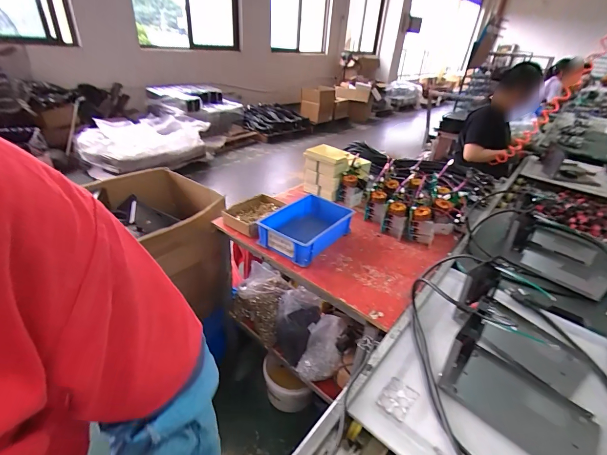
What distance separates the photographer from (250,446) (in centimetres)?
121.7

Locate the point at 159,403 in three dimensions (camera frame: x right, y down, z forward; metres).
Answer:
(-0.108, 0.132, 0.236)

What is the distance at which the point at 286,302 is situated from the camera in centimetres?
114.7

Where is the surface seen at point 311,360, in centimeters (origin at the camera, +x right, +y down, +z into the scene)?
(2.6, 46.4, 110.1)

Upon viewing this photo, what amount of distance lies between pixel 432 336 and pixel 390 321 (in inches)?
3.93

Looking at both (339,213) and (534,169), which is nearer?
(339,213)

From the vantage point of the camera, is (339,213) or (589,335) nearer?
(589,335)

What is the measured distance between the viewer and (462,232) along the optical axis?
115.3cm

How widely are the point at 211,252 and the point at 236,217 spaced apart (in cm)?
26.3

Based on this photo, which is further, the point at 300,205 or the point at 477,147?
the point at 477,147

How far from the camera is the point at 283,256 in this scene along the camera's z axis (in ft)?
3.192

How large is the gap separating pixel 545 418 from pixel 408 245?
59.0 centimetres

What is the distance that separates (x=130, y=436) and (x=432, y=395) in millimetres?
557

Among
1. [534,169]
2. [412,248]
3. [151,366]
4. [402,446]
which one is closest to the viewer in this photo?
[151,366]

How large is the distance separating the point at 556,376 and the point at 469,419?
0.260m

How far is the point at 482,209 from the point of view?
135.0cm

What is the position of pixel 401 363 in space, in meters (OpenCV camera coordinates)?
(0.206, 0.286, 0.663)

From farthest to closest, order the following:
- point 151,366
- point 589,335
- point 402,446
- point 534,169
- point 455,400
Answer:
point 534,169 → point 589,335 → point 455,400 → point 402,446 → point 151,366

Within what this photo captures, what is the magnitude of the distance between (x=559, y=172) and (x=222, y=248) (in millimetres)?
2013

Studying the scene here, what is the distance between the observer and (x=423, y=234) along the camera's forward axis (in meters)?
1.080

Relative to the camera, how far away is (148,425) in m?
0.250

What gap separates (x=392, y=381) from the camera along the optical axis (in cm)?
62.8

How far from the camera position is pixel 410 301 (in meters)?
0.841
